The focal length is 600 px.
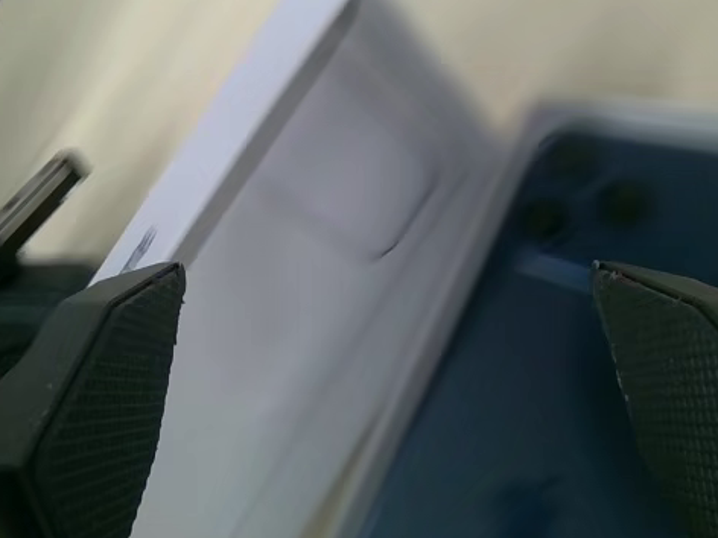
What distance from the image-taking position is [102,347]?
0.222ft

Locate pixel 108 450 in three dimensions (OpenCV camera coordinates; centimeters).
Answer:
(-2.9, 2.1, 6.9)

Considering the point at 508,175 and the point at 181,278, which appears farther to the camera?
the point at 508,175

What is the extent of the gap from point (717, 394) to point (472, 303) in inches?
3.56

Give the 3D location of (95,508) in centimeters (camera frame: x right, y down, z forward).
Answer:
(-2.9, 2.6, 6.6)

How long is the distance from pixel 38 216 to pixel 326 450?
5.05 inches

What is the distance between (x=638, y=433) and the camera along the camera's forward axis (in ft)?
0.293

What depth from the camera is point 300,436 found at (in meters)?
0.180

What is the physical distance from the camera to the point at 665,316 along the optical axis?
0.268 feet

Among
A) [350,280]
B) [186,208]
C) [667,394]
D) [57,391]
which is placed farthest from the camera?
[350,280]

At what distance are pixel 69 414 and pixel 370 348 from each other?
0.120 meters

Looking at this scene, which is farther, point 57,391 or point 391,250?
point 391,250

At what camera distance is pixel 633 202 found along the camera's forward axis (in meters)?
0.150

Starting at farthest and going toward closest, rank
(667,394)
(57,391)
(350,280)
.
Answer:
(350,280) > (667,394) > (57,391)

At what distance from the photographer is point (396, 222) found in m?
0.181

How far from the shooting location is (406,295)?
0.174m

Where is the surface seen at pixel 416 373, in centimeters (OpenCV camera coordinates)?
(1.5, 2.8, 16.6)

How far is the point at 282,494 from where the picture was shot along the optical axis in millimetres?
179

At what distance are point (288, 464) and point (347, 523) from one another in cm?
2.6

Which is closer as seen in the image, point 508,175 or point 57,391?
point 57,391

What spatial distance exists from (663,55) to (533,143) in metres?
0.042

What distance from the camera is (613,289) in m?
0.096

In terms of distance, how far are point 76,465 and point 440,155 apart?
13.9cm
